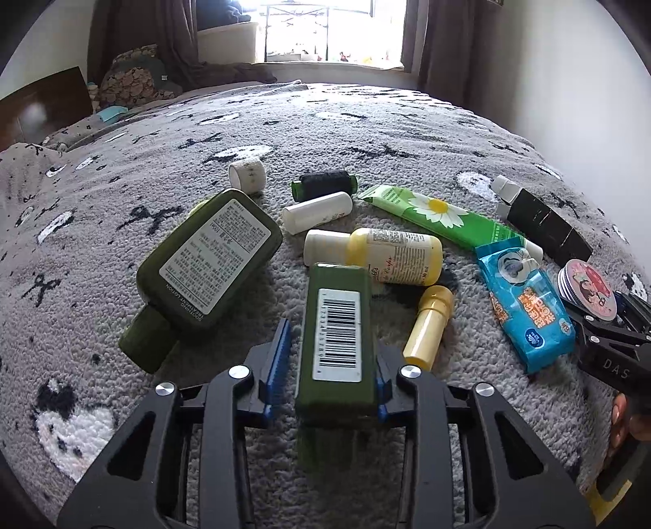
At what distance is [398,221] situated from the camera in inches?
7.73

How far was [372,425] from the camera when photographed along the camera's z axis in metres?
0.074

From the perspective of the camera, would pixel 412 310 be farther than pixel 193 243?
Yes

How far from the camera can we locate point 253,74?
1103 mm

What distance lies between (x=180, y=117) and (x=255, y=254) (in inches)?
25.50

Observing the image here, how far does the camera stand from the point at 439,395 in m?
0.064

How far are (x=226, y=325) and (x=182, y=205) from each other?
0.504 ft

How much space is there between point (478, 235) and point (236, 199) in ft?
0.579

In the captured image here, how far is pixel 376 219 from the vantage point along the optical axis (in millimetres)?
197

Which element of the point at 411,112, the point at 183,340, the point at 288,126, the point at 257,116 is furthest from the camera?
the point at 411,112

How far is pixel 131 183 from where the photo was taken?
253 millimetres

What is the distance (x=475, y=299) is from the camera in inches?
5.65

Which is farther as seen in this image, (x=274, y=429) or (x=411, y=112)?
(x=411, y=112)

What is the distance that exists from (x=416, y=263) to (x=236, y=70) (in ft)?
5.059

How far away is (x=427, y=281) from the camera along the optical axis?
0.139m

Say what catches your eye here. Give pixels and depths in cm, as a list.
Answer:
- white cylinder (317, 212): 17.8 cm
- white roll (247, 175): 20.1 cm
- white cap (326, 248): 14.5 cm
- black spool (325, 183): 19.6 cm
- small yellow tube (429, 325): 11.5 cm
- blue wipes packet (525, 305): 12.1 cm

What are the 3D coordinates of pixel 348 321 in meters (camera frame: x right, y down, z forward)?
(0.008, 0.022, 0.090)

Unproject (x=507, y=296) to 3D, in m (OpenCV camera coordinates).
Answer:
(0.115, 0.022, 0.129)
